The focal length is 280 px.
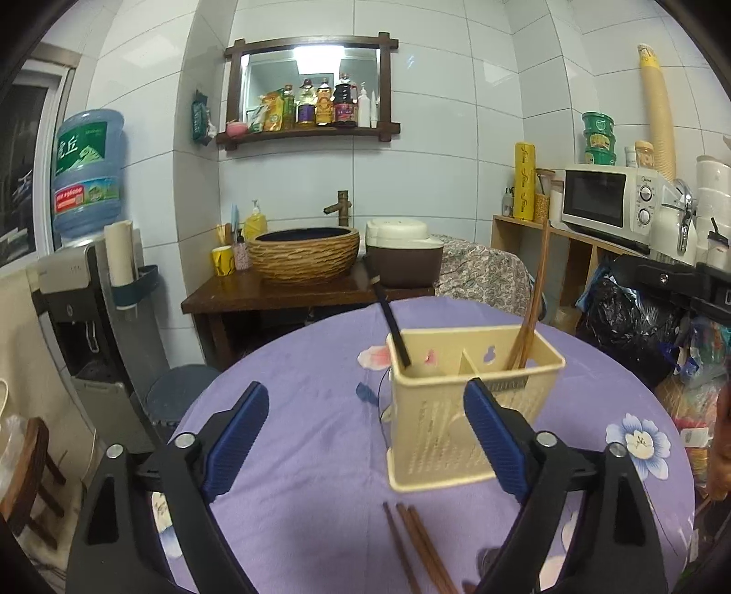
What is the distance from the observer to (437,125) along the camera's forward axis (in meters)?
1.058

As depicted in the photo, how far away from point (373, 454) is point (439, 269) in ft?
2.205

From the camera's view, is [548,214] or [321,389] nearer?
[321,389]

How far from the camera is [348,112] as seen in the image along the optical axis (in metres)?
0.891

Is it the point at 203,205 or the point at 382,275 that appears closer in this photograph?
the point at 382,275

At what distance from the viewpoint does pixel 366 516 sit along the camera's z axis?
0.214 m

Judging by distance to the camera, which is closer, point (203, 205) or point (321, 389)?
point (321, 389)

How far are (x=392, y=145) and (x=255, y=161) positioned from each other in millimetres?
596

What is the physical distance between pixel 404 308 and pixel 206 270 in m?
0.777

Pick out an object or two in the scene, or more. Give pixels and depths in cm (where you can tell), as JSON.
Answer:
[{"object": "woven basin", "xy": [303, 251], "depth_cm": 77.1}, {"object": "microwave", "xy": [607, 198]}, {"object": "black-handled spoon", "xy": [391, 320], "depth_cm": 23.2}, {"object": "water dispenser bottle", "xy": [87, 171]}, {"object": "purple flowered tablecloth", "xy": [297, 365], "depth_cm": 44.8}, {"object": "rice cooker", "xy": [405, 255], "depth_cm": 75.5}]

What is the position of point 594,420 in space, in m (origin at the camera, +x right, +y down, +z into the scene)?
(0.335, 0.166, 0.285)

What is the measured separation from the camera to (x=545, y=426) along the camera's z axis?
0.980 ft

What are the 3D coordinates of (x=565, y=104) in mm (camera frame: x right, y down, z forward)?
(878, -892, 750)

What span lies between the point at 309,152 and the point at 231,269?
22.87 inches

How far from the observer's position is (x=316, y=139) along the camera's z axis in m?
1.022

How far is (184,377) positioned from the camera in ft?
2.580

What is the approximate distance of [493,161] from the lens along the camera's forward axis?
1.149 m

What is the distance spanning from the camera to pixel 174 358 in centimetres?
86.7
